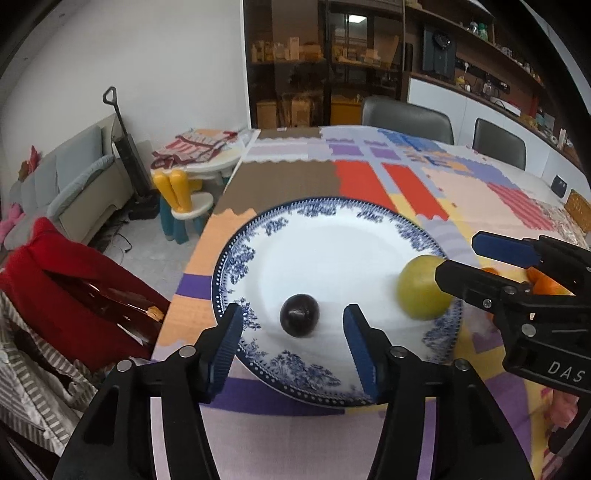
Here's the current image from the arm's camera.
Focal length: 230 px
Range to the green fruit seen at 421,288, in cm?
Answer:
13.8 cm
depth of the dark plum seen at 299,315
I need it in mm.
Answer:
143 mm
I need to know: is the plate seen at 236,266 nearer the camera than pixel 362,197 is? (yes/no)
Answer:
Yes
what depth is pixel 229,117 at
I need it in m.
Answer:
1.332 m
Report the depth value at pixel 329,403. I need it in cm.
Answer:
11.0 cm
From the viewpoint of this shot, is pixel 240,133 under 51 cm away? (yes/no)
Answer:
No
